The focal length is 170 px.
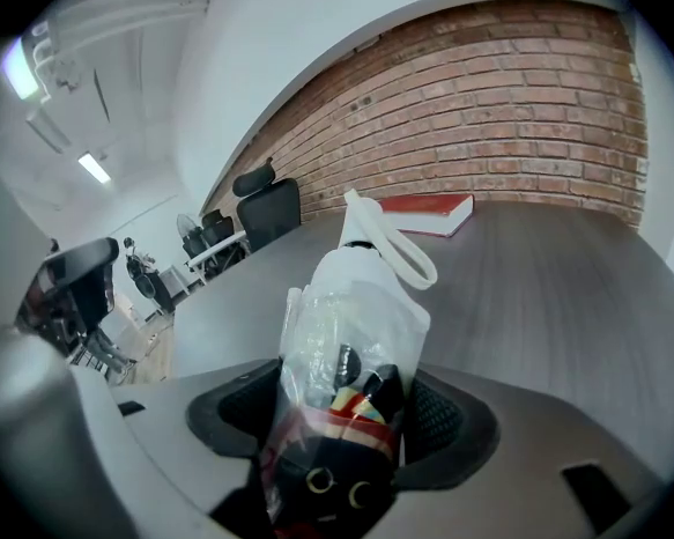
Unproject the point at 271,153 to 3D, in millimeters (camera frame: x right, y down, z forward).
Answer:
(-487, -858, 1115)

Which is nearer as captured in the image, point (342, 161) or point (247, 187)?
point (342, 161)

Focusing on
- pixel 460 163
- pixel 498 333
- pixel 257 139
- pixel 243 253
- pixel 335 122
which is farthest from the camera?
pixel 243 253

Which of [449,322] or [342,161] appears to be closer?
[449,322]

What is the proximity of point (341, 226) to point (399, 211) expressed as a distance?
0.255 metres

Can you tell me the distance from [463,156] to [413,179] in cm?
22.4

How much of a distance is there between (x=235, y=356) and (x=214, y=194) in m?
3.023

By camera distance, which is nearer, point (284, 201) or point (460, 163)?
point (460, 163)

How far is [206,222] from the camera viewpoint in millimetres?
1931

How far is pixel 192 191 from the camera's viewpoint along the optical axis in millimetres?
2695

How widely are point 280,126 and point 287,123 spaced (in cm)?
7.6

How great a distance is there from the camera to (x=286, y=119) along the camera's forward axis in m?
0.866

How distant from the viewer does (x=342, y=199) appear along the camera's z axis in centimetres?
97.4

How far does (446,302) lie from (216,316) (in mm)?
452

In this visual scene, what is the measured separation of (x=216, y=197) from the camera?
229.1 centimetres

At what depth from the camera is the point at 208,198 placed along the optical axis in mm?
2376

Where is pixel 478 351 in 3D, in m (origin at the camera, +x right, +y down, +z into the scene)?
(0.138, 0.080, 0.133)

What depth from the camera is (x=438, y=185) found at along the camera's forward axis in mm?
616

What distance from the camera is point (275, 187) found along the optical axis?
38.10 inches

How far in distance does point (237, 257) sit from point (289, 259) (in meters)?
1.703

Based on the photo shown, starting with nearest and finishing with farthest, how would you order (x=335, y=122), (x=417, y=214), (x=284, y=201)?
(x=417, y=214) < (x=335, y=122) < (x=284, y=201)

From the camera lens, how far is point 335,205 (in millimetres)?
1034

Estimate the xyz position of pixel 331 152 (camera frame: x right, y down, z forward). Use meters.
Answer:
(-0.033, -0.631, 0.839)
